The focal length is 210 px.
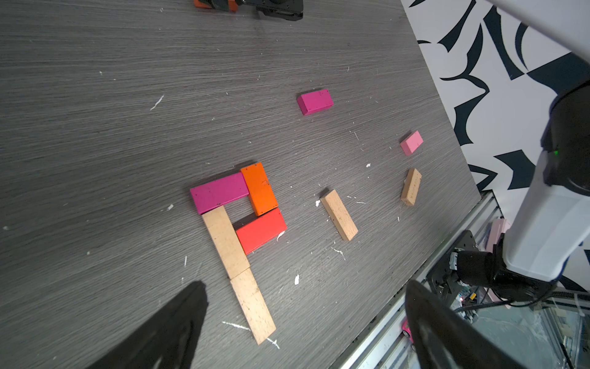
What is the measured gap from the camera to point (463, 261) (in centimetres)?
41.3

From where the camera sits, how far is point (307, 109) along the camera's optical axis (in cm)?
33.1

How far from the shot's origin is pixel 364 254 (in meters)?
0.343

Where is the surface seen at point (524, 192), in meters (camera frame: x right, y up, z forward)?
(0.608, -0.039, 0.559)

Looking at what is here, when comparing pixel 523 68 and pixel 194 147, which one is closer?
pixel 194 147

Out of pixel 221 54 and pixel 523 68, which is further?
pixel 523 68

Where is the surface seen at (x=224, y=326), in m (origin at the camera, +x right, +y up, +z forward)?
(-0.085, -0.154, 0.228)

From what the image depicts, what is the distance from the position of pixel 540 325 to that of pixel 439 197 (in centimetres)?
47.9

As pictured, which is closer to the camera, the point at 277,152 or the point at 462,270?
the point at 277,152

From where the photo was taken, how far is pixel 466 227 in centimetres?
50.6

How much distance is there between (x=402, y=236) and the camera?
396 mm

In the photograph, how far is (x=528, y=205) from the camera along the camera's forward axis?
10.92 inches

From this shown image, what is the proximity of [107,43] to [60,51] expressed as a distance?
41mm

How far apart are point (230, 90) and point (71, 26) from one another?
16.7 centimetres

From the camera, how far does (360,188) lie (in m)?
0.371

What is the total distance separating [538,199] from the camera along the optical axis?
0.848 ft

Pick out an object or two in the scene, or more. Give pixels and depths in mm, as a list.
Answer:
- loose tan block (339, 215): 318 mm
- red block (259, 231): 254 mm
- loose magenta block (315, 102): 342 mm
- light pink block (411, 143): 452 mm
- orange side block (259, 189): 266 mm
- magenta top block (220, 193): 241 mm

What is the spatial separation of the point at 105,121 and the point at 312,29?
36.1 cm
